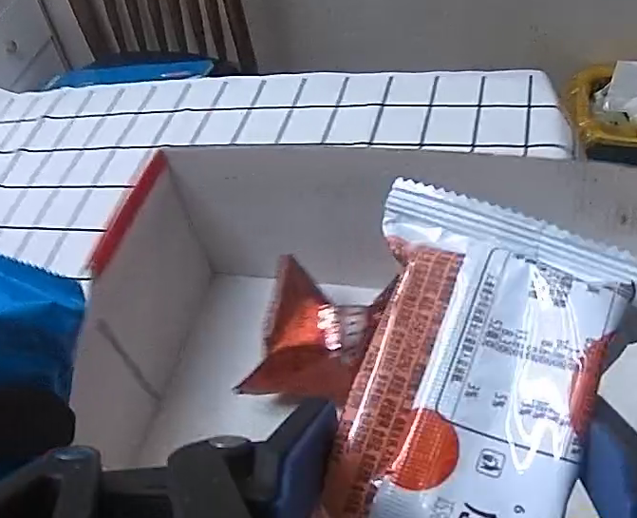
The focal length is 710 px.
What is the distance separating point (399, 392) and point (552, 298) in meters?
0.034

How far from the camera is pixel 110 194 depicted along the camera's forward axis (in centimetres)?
55.8

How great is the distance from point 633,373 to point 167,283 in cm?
26.7

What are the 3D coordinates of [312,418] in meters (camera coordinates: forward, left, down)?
(0.130, 0.002, 0.030)

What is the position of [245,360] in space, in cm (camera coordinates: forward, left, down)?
(41.5, 4.4, 6.0)

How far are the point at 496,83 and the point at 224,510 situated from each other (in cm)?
51.3

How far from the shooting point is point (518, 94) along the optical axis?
52.6 centimetres

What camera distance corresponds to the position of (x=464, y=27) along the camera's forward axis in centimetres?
125.5

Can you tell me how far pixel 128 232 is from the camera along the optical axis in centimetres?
36.7

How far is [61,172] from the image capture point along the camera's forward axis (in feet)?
1.958

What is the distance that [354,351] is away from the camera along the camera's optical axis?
0.342 m

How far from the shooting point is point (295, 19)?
1319 millimetres

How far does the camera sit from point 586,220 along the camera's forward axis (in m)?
0.335

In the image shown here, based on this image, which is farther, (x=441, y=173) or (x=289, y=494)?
(x=441, y=173)

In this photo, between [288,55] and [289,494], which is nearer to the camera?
[289,494]

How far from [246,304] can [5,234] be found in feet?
0.842

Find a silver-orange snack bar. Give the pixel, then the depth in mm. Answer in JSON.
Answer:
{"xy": [472, 416], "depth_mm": 126}
